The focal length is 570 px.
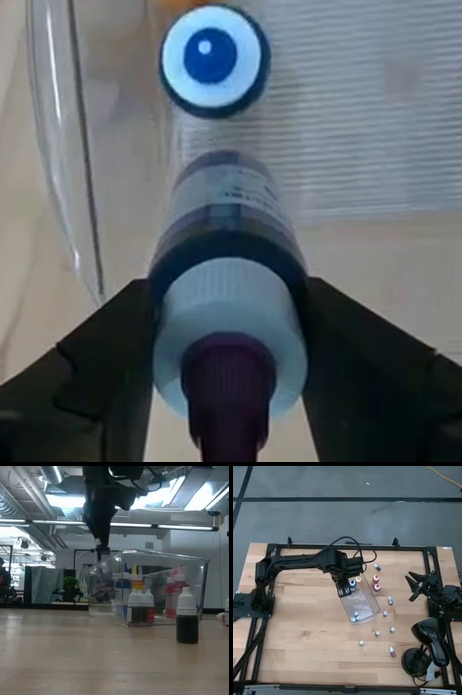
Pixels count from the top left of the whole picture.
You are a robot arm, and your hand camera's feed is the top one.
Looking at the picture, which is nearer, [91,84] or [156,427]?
[91,84]

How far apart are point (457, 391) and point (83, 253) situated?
0.223 m

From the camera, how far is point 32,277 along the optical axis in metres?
0.270

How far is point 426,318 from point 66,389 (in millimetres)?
239

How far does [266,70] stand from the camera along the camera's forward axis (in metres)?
0.164

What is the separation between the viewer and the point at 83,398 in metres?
0.061

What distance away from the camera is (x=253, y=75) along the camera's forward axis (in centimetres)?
15.9

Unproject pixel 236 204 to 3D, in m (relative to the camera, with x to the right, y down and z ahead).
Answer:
(0.001, -0.006, 0.121)

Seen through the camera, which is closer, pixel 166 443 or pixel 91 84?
pixel 91 84

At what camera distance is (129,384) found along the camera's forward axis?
0.240 ft

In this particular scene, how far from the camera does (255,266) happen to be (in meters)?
0.104

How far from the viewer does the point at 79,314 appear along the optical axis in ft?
0.899

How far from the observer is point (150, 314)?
91mm

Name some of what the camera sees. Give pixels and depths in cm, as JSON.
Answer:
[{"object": "blue-capped bottle", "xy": [211, 60], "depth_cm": 15.7}, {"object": "white collar", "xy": [230, 318], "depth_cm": 9.4}]

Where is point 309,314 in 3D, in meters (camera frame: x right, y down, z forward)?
(0.012, 0.013, 0.094)

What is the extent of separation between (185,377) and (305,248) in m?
0.182

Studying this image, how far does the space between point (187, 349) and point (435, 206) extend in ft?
0.652

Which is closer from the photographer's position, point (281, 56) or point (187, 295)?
point (187, 295)
